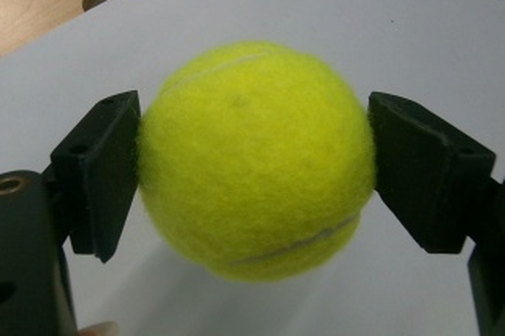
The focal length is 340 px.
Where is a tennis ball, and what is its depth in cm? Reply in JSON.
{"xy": [257, 168], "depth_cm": 8.5}
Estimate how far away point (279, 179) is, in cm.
8.5
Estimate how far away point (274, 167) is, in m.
0.085
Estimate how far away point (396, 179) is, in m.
0.095
